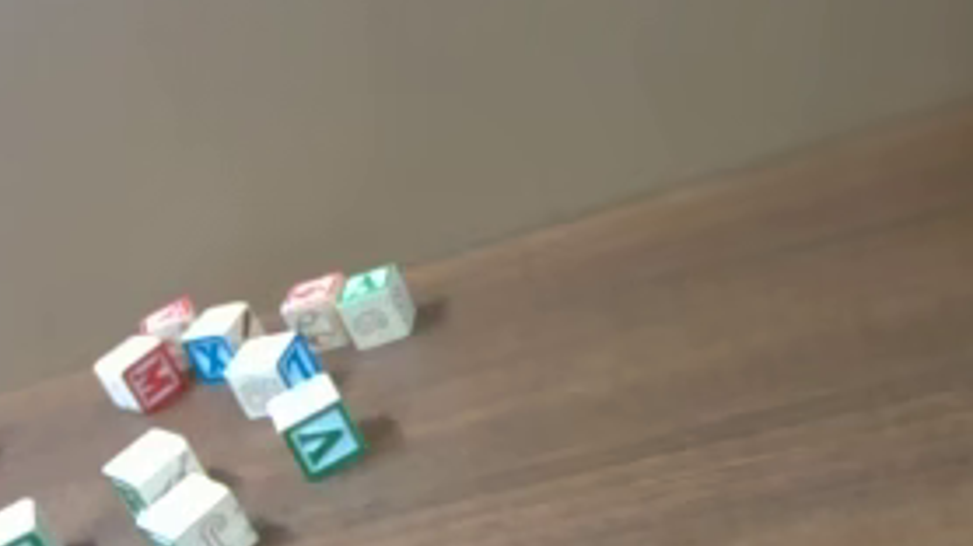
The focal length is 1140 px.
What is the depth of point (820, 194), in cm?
57.9
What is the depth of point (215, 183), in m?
0.67
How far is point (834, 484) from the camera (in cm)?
38.9
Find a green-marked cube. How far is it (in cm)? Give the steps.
Position in the image: (313, 418)
Opposite edges: (295, 389), (340, 468)
Apparent span = √((340 − 295)² + (468 − 389)²) = 91 px
Physical span ≈ 4.1 cm
Distance from the camera = focal length × physical span / apparent span = 1140 × 4.1 / 91 = 51.4 cm
